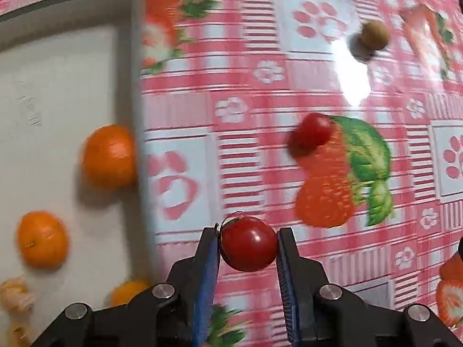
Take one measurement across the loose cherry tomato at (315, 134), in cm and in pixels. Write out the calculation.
Real span: about 2.1 cm
Endpoints: (301, 121), (325, 143)
Span in the image = sqrt((325 - 301)^2 + (143 - 121)^2) = 33 px
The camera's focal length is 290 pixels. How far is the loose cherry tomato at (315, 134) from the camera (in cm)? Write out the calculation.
Depth = focal length * real span / span in the image = 290 * 2.1 / 33 = 18.5 cm
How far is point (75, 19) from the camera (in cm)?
17.2
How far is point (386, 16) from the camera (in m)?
0.23
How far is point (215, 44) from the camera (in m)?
0.20
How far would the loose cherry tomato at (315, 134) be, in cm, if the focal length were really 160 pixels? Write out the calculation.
Depth = focal length * real span / span in the image = 160 * 2.1 / 33 = 10.2 cm
